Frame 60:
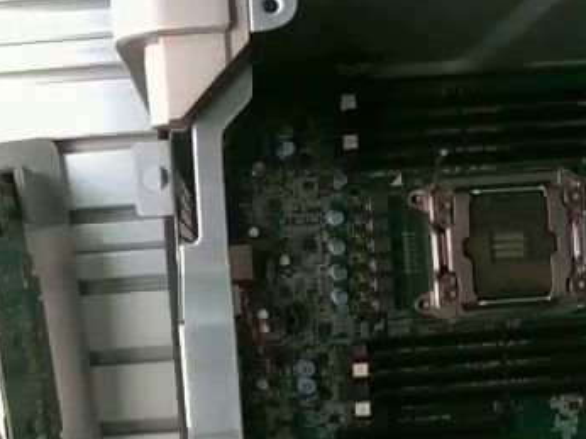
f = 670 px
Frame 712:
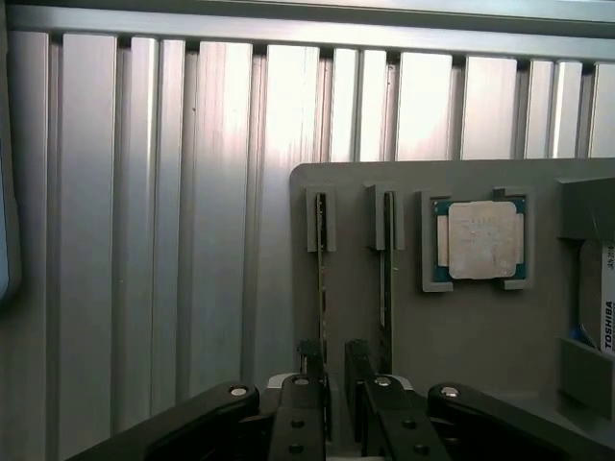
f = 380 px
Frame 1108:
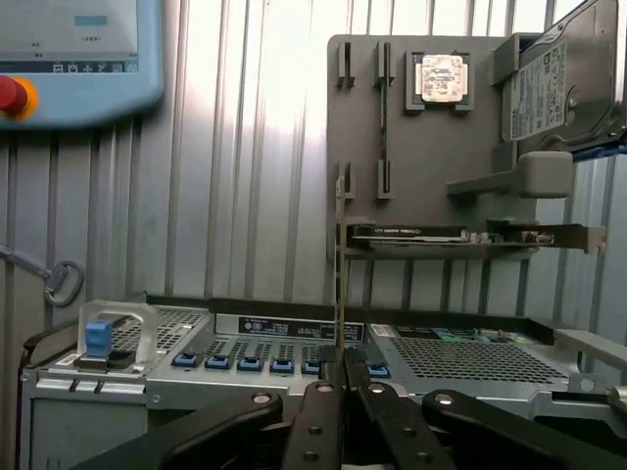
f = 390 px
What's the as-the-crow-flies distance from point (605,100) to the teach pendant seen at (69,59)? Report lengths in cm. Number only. 42.0
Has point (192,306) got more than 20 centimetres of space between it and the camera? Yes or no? yes
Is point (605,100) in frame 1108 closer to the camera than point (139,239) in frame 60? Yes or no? yes
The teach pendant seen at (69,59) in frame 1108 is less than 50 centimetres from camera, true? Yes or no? yes
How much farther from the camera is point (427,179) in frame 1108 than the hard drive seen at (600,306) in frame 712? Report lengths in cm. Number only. 17.2
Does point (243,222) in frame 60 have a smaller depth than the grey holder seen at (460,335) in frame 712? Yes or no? no
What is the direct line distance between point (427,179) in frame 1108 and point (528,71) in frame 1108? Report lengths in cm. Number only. 12.2
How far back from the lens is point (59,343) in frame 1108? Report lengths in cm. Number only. 24.0
